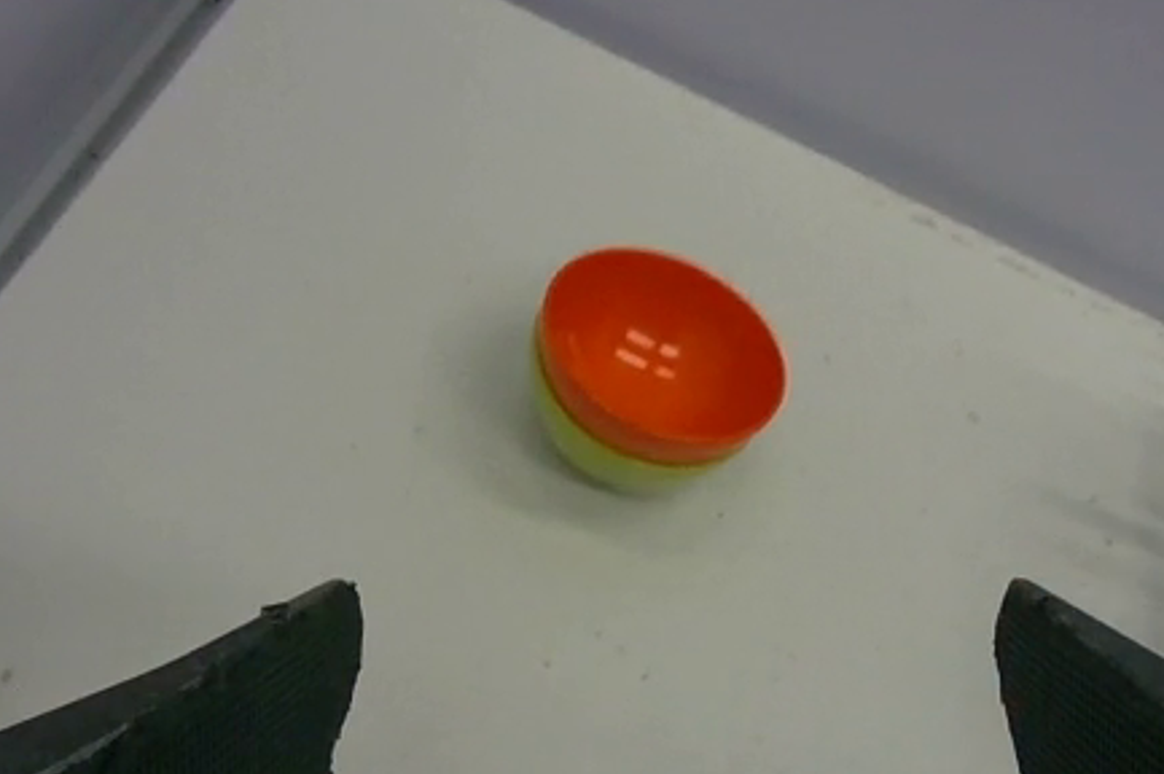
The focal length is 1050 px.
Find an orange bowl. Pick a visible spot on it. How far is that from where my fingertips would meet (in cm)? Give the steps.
Where the fingertips would meet: pixel (665, 657), depth ≈ 14.8 cm
Orange bowl: pixel (662, 361), depth ≈ 49.6 cm
Ahead = object depth - fingertip depth = 49.6 - 14.8 = 34.8 cm
Right of the fingertips ≈ -2.1 cm
Down from the fingertips ≈ -8.2 cm
Total distance = √(ahead² + right² + down²) = √(34.8² + (-2.1)² + (-8.2)²) = 35.8 cm
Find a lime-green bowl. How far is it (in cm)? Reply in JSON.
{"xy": [627, 474], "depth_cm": 45.6}
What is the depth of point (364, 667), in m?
0.418
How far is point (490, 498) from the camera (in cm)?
47.5
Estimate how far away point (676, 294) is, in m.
0.493
